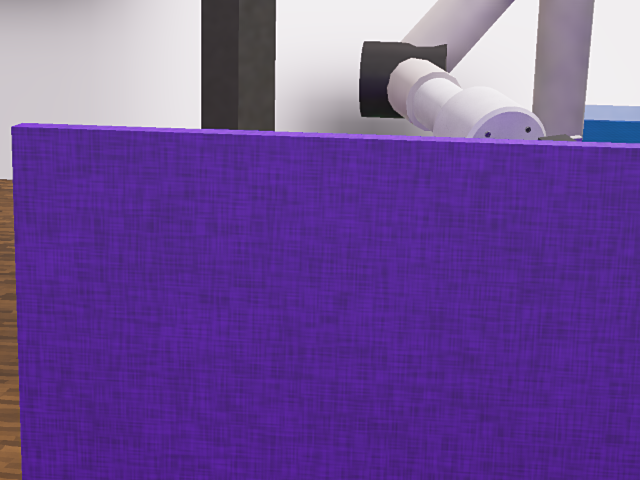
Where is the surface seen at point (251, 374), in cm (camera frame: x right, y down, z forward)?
(-4.1, 8.1, 76.4)

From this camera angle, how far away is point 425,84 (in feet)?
3.551

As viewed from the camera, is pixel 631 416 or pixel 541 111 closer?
pixel 631 416

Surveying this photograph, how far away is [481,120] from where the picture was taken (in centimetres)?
96.1

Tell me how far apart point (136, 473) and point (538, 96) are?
67.8 centimetres

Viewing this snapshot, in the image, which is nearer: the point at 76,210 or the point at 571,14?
the point at 76,210

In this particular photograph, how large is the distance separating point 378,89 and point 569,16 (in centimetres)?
23.2

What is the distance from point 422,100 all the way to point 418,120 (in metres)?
0.026

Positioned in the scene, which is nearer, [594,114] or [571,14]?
[571,14]

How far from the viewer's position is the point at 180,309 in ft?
2.494

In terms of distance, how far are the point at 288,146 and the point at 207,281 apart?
0.313 ft

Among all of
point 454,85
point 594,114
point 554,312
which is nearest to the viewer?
point 554,312

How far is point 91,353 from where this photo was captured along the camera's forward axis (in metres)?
0.772

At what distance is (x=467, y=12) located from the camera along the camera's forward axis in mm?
1144

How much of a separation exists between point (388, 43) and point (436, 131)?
16.6 cm

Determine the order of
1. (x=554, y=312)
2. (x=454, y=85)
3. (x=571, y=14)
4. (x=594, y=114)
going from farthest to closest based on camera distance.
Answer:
(x=594, y=114) → (x=571, y=14) → (x=454, y=85) → (x=554, y=312)

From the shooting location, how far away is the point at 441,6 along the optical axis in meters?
1.151

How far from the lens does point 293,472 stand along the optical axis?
0.774 metres

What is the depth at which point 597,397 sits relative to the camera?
0.744 meters

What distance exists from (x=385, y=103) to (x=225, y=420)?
449 mm

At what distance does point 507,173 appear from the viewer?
72.2 centimetres

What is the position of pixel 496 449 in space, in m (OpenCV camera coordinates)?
(0.106, 0.125, 0.757)

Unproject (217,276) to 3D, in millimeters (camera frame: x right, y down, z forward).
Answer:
(-61, 22, 753)
